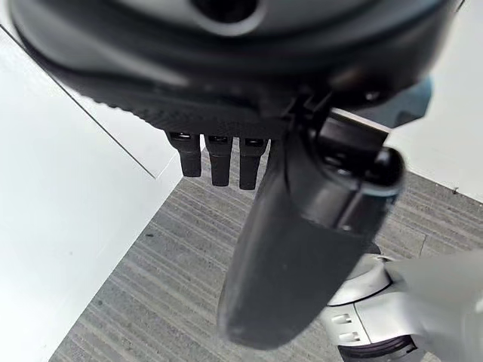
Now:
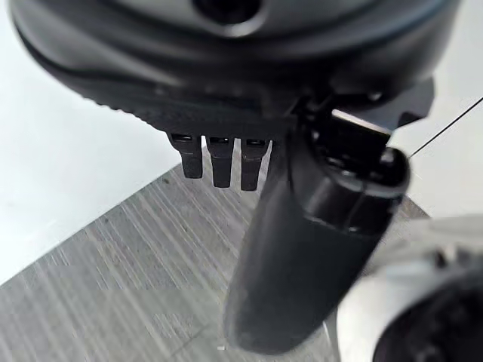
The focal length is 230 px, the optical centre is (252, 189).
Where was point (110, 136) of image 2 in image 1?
[73, 214]
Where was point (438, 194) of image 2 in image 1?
[418, 154]
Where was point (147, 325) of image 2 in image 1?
out of view
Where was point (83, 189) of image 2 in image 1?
[62, 279]
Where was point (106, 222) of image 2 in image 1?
[99, 303]
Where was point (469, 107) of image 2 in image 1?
hidden
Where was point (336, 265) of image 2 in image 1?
on the gripper
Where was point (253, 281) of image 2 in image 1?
on the gripper
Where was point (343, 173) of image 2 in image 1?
on the gripper
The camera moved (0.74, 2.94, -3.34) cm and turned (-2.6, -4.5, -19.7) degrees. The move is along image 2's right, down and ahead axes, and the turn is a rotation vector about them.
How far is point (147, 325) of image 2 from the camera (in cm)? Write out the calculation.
Same point in image 1: out of view, so can't triangulate
Estimated depth ≈ 57.4 cm
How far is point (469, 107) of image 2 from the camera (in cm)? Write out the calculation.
Same point in image 1: hidden, so can't triangulate
Estimated depth ≈ 41.1 cm
